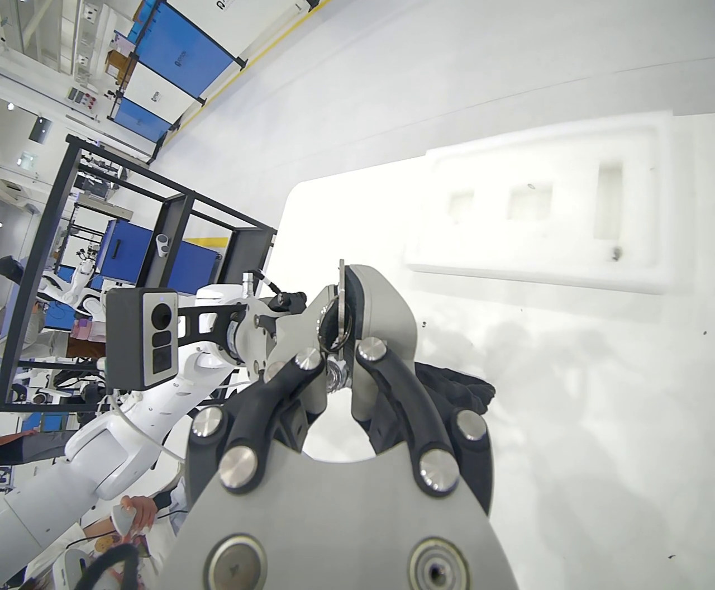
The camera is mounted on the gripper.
**For the spot at pixel (x=495, y=375) and the spot at pixel (x=401, y=286), which is farther from the camera?**
spot at pixel (x=401, y=286)

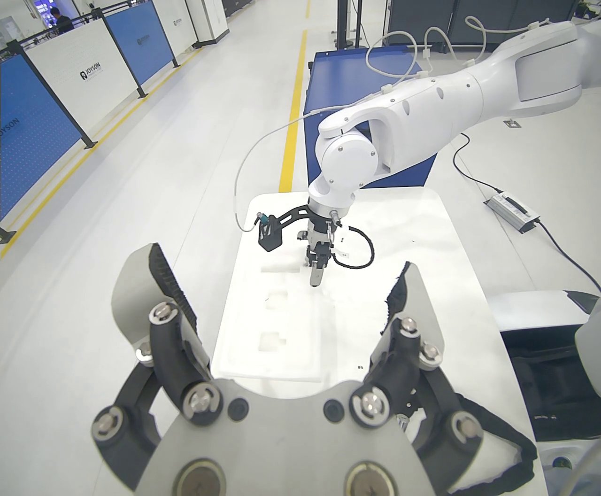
**For the spot at pixel (x=494, y=253) and the spot at pixel (x=294, y=259), which is farther from the camera?**
spot at pixel (x=494, y=253)

